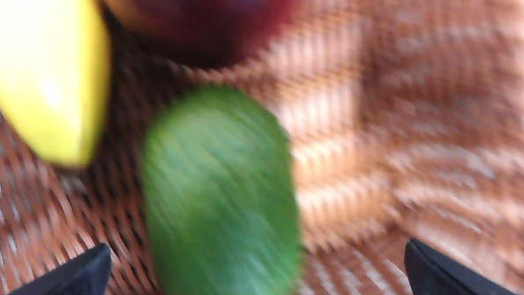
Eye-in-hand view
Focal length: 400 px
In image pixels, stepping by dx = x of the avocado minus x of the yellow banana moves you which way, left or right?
right
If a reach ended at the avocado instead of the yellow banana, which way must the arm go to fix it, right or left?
left
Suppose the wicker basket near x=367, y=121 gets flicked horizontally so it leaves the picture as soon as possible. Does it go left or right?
right
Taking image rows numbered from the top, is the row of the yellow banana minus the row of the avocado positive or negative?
negative
